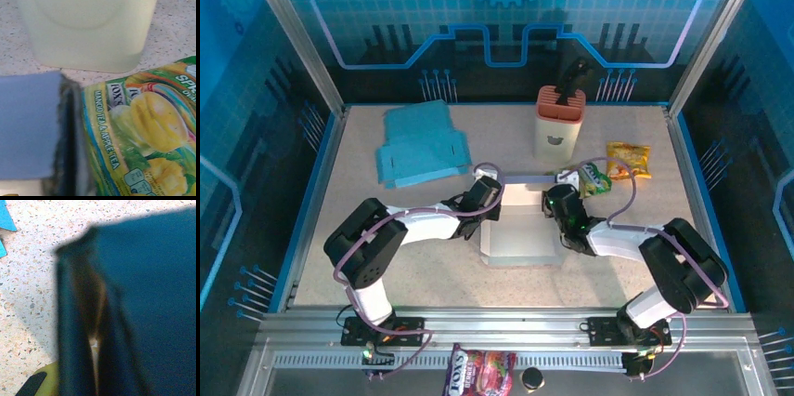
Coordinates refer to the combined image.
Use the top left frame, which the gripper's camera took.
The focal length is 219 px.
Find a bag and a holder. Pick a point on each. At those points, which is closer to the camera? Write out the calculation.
Bag: pixel (165, 139), depth ≈ 14.4 cm
Holder: pixel (87, 22), depth ≈ 18.0 cm
Depths: 14.4 < 18.0
Answer: bag
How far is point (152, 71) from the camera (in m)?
0.192
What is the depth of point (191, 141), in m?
0.139
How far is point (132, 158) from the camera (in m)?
0.143
